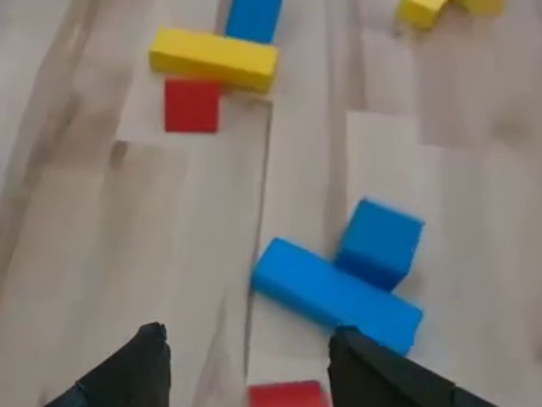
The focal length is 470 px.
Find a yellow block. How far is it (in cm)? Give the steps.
Location: (198, 54)
Edges: (152, 46), (273, 70)
Size in pixels = √((273 − 152)² + (70 − 46)²) = 123 px
Actual size ≈ 7.4 cm
Distance from the camera = focal length × actual size / size in pixels = 470 × 7.4 / 123 = 28.3 cm
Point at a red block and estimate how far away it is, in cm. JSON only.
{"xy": [289, 406], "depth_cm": 18.4}
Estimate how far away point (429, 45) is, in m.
0.308
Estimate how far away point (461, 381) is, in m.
0.209
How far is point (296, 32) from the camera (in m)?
0.312
